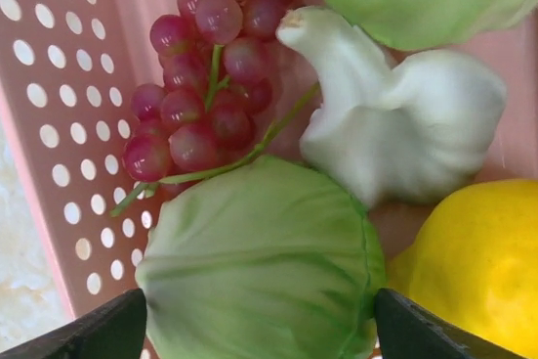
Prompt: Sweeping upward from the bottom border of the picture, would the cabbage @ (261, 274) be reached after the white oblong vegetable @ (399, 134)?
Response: no

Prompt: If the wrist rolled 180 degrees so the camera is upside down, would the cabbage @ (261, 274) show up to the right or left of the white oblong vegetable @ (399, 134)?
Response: right

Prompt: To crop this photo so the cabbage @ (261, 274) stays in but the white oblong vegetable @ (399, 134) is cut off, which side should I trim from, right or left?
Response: right

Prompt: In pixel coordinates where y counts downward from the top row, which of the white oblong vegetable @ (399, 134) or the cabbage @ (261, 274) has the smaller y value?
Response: the white oblong vegetable

